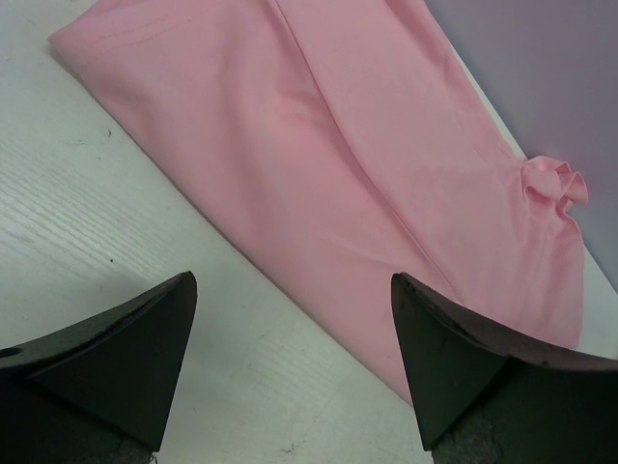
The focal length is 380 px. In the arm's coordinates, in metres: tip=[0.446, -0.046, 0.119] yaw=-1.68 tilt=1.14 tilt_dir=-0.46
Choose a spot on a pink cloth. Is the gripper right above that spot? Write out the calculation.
Pink cloth: pixel (324, 126)
Where the gripper would land: (202, 281)
Gap right in the image ~ 0.088 m
Gap up in the image ~ 0.120 m
Image right, in the arm's axes = (cos(yaw), sin(yaw)) = (cos(-1.68), sin(-1.68)) = (-0.109, -0.994)
Image up, in the arm's axes = (-sin(yaw), cos(yaw)) = (0.994, -0.109)
Move = gap right * image right + gap up * image up = 0.088 * (-0.109, -0.994) + 0.120 * (0.994, -0.109) = (0.110, -0.101) m
Goal = tip + move = (0.446, -0.046) + (0.110, -0.101) = (0.556, -0.147) m
Length of the move = sqrt(0.110**2 + (-0.101)**2) = 0.149 m
Lined up (within 0.02 m)? 0.149 >= 0.02, so no
